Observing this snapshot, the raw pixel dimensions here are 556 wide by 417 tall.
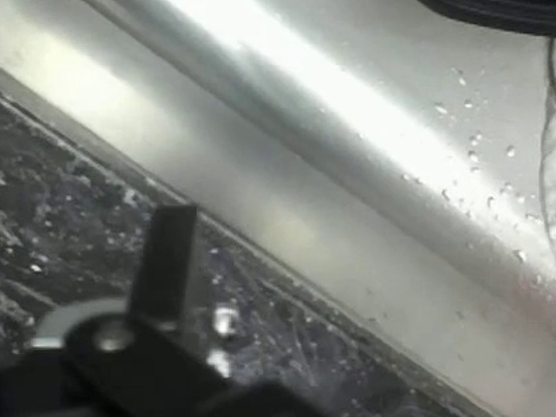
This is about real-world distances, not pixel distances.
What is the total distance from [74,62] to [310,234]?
0.10 m

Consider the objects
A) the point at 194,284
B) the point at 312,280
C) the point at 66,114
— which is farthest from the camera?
the point at 312,280

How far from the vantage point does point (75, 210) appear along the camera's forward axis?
0.28 metres

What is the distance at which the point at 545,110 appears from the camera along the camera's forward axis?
16.22 inches

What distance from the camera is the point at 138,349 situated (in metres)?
0.12

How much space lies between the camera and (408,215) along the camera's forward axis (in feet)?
1.33

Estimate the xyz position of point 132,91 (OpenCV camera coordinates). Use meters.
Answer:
(-0.049, -0.040, 0.330)

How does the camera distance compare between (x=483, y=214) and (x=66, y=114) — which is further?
(x=483, y=214)

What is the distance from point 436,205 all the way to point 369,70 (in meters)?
0.07

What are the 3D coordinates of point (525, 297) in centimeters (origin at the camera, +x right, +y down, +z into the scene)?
(10.8, 3.8, 42.9)

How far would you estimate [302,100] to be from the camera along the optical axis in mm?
392

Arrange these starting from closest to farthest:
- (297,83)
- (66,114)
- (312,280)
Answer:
(66,114)
(312,280)
(297,83)

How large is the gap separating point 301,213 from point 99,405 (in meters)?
0.23

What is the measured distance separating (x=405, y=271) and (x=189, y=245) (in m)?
0.23

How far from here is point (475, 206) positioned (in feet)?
1.39

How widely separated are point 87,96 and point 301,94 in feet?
0.37

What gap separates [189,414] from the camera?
0.10 meters

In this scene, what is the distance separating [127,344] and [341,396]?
0.650 feet

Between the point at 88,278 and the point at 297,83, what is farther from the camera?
the point at 297,83

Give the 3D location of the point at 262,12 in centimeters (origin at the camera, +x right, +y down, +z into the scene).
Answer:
(-0.6, -7.8, 38.4)

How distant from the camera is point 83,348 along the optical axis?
115 millimetres

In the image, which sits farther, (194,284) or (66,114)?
(66,114)

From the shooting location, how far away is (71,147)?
27.4 centimetres
